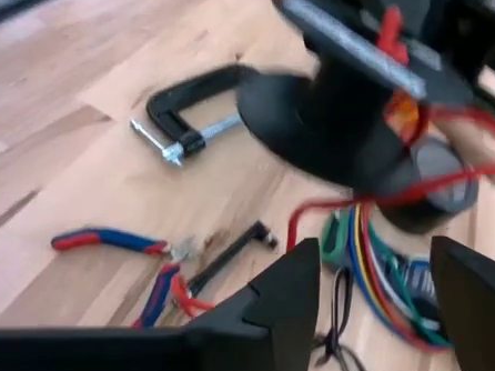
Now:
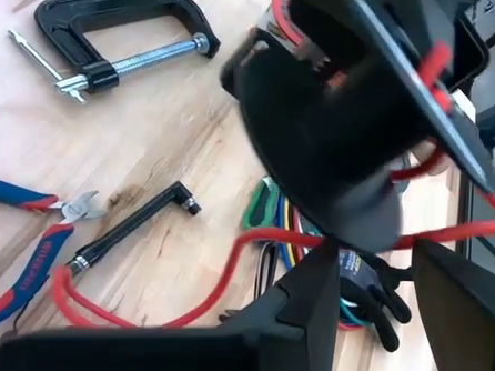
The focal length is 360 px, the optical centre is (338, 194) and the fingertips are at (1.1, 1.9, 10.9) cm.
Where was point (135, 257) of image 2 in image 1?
[230, 285]
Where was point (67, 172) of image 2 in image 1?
[173, 222]
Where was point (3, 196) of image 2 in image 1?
[131, 243]
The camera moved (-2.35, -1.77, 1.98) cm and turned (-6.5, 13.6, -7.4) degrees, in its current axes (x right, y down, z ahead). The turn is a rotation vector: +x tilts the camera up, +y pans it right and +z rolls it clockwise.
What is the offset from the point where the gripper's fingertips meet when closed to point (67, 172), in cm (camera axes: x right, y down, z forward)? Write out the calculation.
Match in image 1: (173, 222)
Lens distortion: small
With the camera's turn undone = (173, 222) rotated by (6.5, -13.6, 7.4) degrees = (54, 151)
Shift in y = 151 - 172 = -21 px
Pixels from centre = 151 - 194 = -43 px
Depth = (focal length × move down - pixels from centre × move ahead) / shift = (360 × (-1.77) - (-43) × 1.98) / (-21) = (-637.2 - (-85.14)) / (-21) = -552.06 / (-21) = 26.3 cm
Right of the camera ≈ -20.1 cm
Down from the camera ≈ -1.6 cm
Offset = (right, down, depth) - fingertips = (-20.1, -1.6, 26.3) - (1.1, 1.9, 10.9) = (-21.2, -3.5, 15.4) cm
Between the fingers? no
